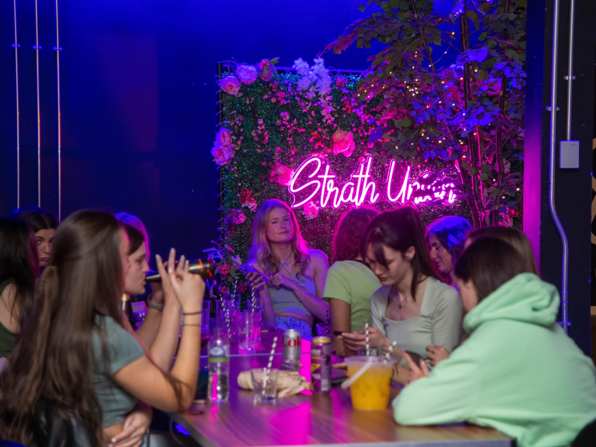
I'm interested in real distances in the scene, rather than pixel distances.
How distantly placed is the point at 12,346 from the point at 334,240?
181 centimetres

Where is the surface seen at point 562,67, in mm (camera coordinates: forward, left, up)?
(3446, -1423, 840)

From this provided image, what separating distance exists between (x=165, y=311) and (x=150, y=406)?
325 mm

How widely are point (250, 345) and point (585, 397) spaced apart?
68.1 inches

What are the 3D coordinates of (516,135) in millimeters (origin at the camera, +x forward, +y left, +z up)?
(5305, -1810, 728)

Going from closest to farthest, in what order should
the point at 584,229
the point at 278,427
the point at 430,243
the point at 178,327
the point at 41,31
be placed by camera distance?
1. the point at 278,427
2. the point at 178,327
3. the point at 584,229
4. the point at 430,243
5. the point at 41,31

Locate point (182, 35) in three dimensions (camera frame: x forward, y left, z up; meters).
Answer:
(5.82, 1.04, 1.69)

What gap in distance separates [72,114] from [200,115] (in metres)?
1.08

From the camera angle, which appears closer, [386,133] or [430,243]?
[430,243]

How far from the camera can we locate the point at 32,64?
5.41 m

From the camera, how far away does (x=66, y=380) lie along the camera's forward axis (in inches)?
75.3

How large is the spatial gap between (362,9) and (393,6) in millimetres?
282

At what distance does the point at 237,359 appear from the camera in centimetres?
303

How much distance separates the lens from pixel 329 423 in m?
1.94

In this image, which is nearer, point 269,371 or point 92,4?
point 269,371

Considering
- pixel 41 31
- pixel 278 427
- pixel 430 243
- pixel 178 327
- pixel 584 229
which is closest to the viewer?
pixel 278 427

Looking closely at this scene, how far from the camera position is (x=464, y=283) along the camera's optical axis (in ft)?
6.93

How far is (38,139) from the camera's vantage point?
17.8ft

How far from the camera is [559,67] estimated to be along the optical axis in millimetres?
3447

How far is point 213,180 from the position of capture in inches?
232

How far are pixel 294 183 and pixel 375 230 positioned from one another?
291cm

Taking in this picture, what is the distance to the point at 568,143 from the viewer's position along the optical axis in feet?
11.2
